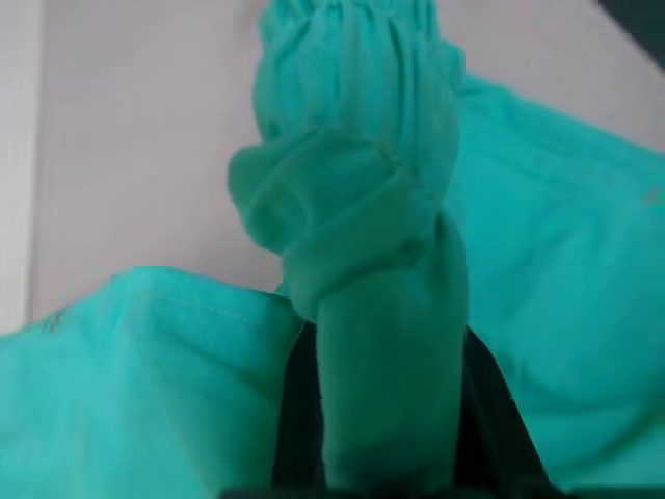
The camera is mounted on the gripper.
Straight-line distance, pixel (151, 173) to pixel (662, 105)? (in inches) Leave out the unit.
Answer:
11.7
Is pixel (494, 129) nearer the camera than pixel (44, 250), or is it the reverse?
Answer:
pixel (494, 129)
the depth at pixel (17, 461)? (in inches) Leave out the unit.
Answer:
6.8
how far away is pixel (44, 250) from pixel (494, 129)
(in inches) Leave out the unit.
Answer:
10.3
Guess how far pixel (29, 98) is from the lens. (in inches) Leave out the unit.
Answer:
11.9
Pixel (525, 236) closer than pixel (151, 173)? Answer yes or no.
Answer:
Yes
